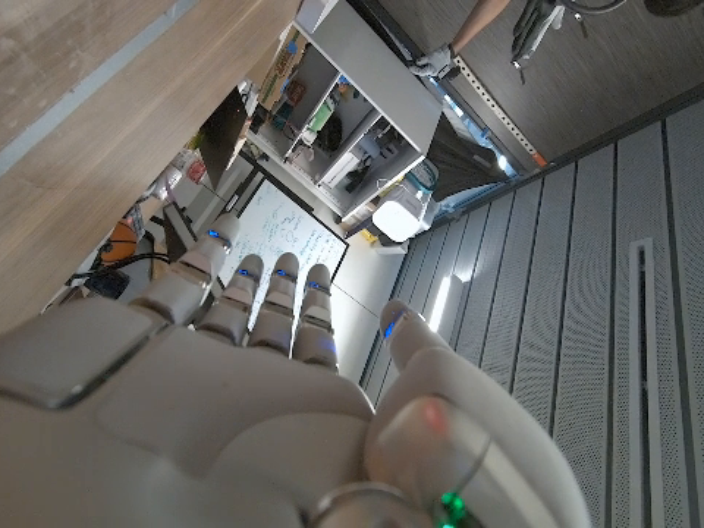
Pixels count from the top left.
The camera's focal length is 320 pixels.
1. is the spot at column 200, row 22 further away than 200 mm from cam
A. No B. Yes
B. Yes
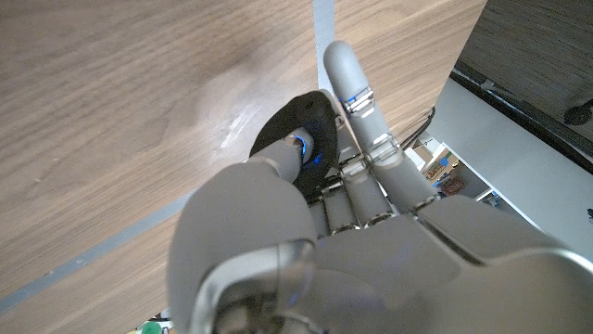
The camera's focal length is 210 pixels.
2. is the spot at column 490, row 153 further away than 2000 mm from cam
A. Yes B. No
B. No
